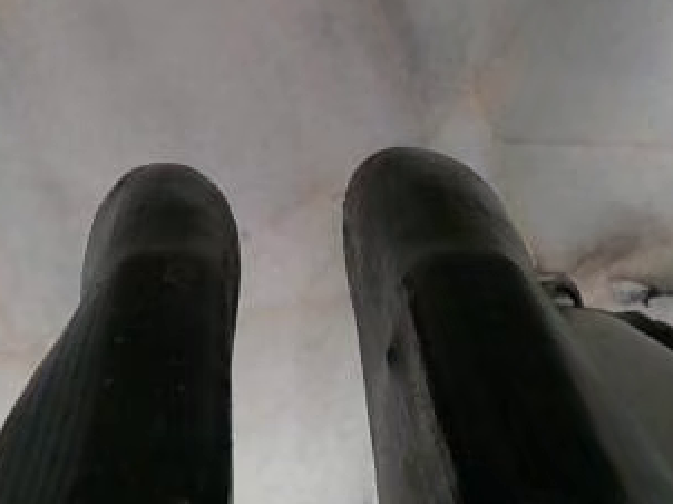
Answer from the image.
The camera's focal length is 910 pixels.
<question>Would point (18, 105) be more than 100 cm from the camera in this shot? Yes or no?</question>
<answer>No</answer>
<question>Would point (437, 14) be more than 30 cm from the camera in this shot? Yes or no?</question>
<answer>Yes</answer>
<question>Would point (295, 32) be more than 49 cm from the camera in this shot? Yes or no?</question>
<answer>Yes</answer>
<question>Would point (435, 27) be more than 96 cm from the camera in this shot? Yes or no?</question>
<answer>No</answer>
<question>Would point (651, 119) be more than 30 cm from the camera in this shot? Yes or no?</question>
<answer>Yes</answer>
